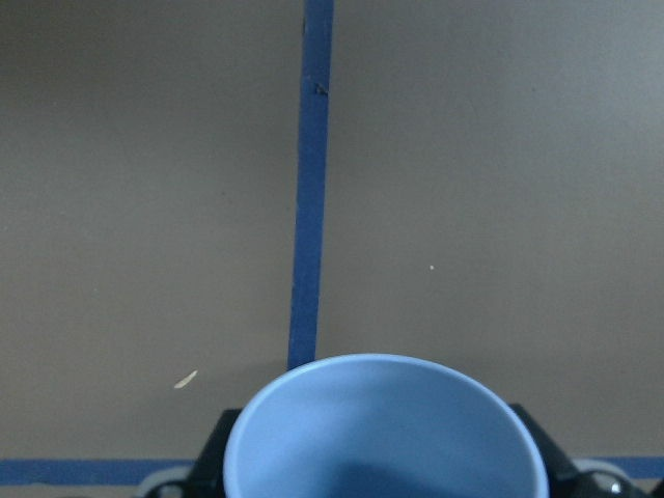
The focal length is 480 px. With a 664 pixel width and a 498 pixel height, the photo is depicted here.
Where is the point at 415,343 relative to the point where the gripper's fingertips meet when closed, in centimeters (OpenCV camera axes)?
(2.0, -2.2, 2.6)

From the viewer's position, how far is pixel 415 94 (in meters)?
0.179

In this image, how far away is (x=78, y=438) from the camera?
0.567 feet

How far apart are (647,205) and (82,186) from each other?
216 mm

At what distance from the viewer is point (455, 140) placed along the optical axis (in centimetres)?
18.2

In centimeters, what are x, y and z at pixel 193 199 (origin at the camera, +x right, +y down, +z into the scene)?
(-5.0, -1.8, 17.1)

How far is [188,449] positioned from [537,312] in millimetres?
145

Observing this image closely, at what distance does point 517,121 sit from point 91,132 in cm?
15.5

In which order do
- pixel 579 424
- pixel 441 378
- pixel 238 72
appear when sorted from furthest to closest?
pixel 579 424 > pixel 238 72 > pixel 441 378

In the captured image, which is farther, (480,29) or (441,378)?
(480,29)

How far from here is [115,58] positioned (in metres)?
0.165

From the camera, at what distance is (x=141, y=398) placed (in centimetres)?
17.5

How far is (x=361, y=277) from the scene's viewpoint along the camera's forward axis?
182mm

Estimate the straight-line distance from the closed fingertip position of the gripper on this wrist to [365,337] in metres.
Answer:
0.034

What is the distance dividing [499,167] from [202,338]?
129mm

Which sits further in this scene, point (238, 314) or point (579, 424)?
point (579, 424)

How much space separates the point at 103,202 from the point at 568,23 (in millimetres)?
185

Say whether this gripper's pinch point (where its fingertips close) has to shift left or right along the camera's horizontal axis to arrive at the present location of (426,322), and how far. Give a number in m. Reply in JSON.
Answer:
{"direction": "right", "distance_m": 0.024}

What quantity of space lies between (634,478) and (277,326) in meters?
0.167

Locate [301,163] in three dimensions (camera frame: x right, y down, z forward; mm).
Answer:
(-12, -32, 175)

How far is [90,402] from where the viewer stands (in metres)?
0.172

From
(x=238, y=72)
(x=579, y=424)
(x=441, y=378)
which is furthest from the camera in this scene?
(x=579, y=424)

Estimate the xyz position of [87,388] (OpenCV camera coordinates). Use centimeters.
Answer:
(-8.8, 4.9, 17.2)

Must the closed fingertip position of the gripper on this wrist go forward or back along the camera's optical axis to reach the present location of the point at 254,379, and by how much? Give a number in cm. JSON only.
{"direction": "forward", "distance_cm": 1.9}

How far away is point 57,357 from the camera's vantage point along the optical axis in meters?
0.170

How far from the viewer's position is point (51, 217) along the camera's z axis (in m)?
0.166
